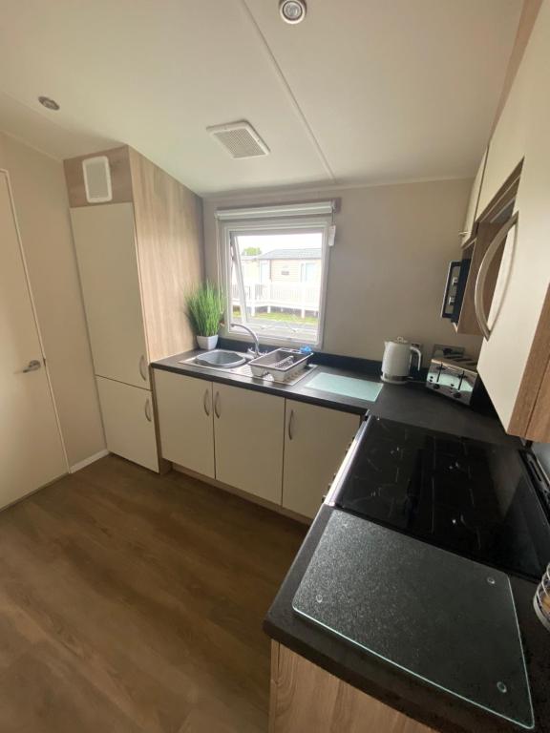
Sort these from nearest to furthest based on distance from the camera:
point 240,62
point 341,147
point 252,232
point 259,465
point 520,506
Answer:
point 520,506, point 240,62, point 341,147, point 259,465, point 252,232

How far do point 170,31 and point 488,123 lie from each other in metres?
1.26

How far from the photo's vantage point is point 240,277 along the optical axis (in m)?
2.50

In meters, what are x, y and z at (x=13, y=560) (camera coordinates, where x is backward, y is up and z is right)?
(-1.67, -1.10, -1.48)

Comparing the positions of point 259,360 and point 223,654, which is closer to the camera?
point 223,654

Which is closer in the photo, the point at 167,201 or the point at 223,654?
the point at 223,654

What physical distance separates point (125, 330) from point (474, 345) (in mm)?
2295

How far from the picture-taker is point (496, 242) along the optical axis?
0.62m

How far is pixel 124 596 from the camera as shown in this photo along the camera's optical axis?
1504 millimetres

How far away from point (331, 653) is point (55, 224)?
8.83 ft

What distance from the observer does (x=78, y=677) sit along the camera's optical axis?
1203 millimetres

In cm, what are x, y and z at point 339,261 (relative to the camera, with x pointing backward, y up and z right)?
(-202, 72, 44)

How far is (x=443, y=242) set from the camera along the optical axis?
5.70 ft

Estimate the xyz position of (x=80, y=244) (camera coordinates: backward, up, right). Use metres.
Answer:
(-2.09, 0.86, -1.38)

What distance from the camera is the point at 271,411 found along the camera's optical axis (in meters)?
1.78

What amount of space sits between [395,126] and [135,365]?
6.80 ft

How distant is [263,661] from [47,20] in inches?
105

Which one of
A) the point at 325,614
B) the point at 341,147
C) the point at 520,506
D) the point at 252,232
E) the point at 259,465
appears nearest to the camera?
the point at 325,614

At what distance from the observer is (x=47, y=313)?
2.11m

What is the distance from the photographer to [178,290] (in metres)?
2.27

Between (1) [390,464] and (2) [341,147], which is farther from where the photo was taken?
(2) [341,147]

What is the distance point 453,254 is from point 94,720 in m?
2.68

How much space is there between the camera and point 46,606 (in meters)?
1.45
